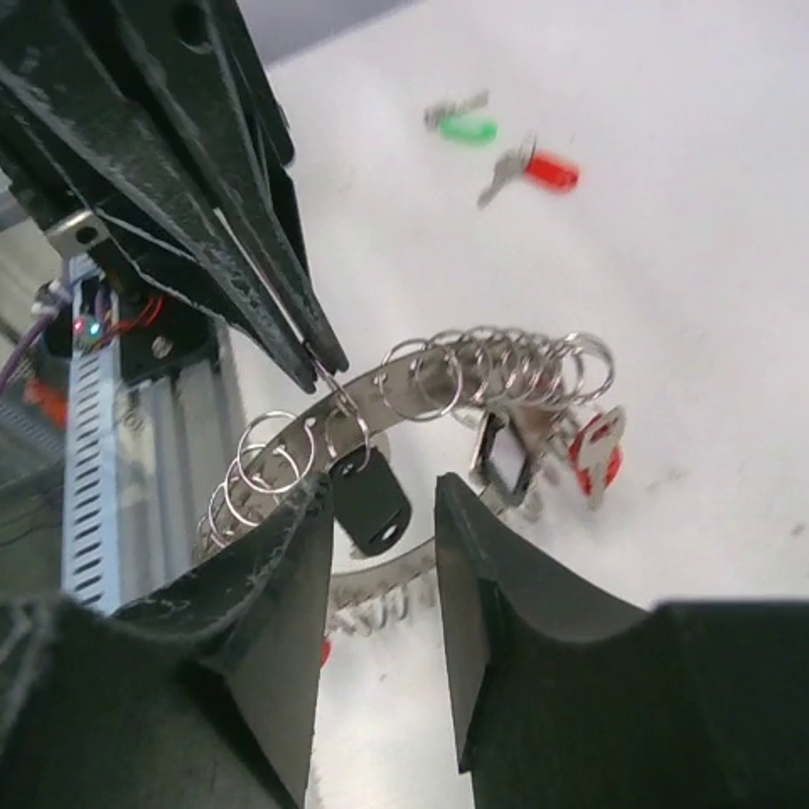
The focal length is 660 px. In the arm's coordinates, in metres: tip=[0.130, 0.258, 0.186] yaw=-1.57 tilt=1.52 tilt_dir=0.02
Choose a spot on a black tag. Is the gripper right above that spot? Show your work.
Black tag: at (375, 509)
Where the gripper would land: (490, 677)
Offset right in the image ≈ -0.014 m
Offset up in the image ≈ 0.016 m
Image right, in the arm's axes = (cos(yaw), sin(yaw)) = (cos(-1.57), sin(-1.57)) = (0.001, -1.000)
Image up, in the arm's axes = (-sin(yaw), cos(yaw)) = (1.000, 0.001)
Move = offset right · image right + offset up · image up = -0.014 · (0.001, -1.000) + 0.016 · (1.000, 0.001) = (0.016, 0.014) m
New position = tip + move = (0.130, 0.258) + (0.016, 0.014) = (0.146, 0.272) m
Distance to move = √(0.016² + 0.014²) = 0.021 m
Lined up (within 0.02 m)? 0.021 ≥ 0.02, so no
